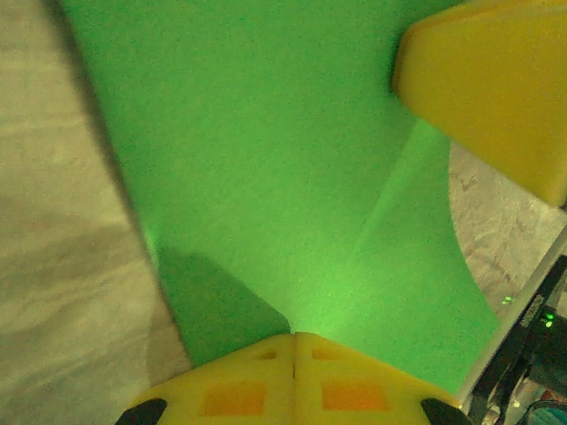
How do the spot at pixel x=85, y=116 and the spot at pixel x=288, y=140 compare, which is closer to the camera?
The spot at pixel x=85, y=116
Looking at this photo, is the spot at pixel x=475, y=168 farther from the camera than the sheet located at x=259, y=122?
Yes
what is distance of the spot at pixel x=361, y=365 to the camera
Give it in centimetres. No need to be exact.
Roughly 7 cm
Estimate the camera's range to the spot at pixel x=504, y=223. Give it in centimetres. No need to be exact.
Roughly 20 cm
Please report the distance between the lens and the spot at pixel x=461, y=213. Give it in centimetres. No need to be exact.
Roughly 15 cm
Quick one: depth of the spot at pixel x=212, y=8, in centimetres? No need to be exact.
Roughly 5 cm
